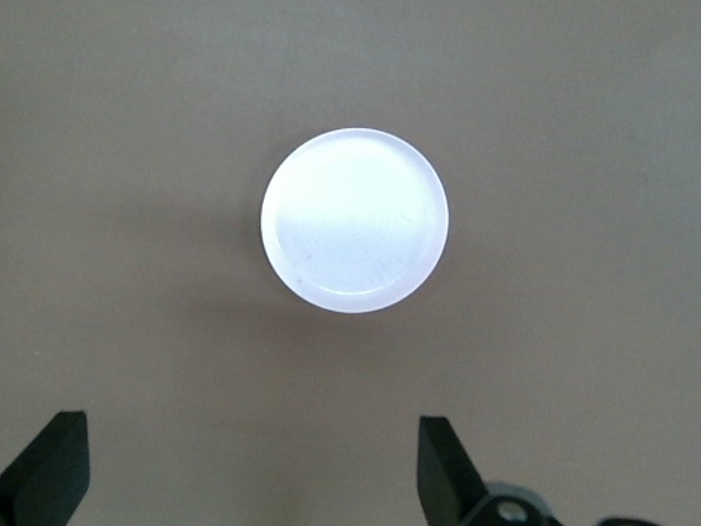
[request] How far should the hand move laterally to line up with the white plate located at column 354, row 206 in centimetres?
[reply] 7 cm right
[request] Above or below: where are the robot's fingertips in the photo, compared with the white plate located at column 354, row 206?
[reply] below
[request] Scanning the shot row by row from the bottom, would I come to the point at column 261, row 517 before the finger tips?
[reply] yes
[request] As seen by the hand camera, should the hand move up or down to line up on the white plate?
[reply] up
